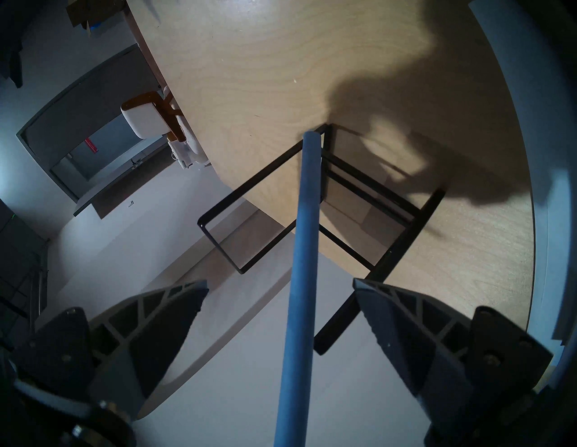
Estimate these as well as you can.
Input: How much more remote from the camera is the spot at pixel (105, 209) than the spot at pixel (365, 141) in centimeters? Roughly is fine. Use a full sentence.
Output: The spot at pixel (105, 209) is more remote from the camera than the spot at pixel (365, 141) by 271 cm.
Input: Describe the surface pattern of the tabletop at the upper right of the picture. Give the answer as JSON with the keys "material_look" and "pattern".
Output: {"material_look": "light wood", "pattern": "wood grain"}
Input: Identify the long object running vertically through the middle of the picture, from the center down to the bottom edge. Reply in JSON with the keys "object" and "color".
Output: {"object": "rod or tube", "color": "blue"}
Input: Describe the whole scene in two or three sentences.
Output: A tilted view from a gripper shows its two dark fingers at the bottom, with a long blue rod between them. Beyond the rod, a black frame made of thin bars sits at the edge of a light wooden table with shadows cast across it. The background is a dim room with pale surfaces and a white and brown object that looks like a chair on the left.
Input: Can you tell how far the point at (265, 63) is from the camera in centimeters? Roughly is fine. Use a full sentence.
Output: The range from the camera to the point at (265, 63) is 19 cm.
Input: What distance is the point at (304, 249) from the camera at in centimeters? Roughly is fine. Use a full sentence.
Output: The depth of the point at (304, 249) is 12 cm.
